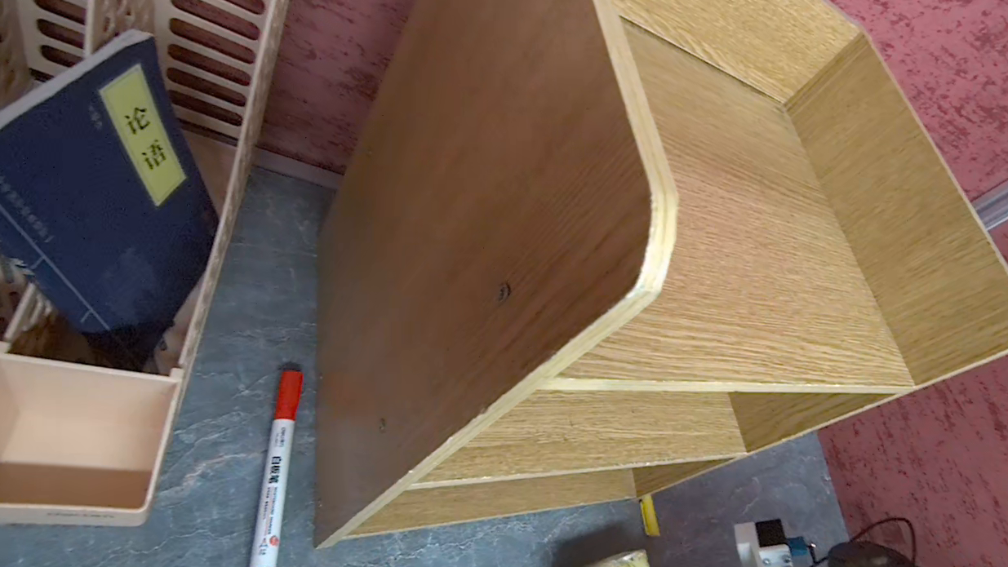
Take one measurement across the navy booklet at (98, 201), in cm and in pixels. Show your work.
True span ≈ 12.7 cm
Edges: (26, 272), (179, 123)
Span in the image = √((179 - 26)² + (272 - 123)²) = 214 px
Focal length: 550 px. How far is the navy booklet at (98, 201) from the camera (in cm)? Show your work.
Depth = focal length × true span / span in the image = 550 × 12.7 / 214 = 32.6 cm
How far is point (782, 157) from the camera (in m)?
0.433
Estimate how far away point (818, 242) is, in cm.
39.7
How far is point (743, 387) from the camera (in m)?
0.275
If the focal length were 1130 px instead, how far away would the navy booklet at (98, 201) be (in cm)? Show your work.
Depth = focal length × true span / span in the image = 1130 × 12.7 / 214 = 67.1 cm
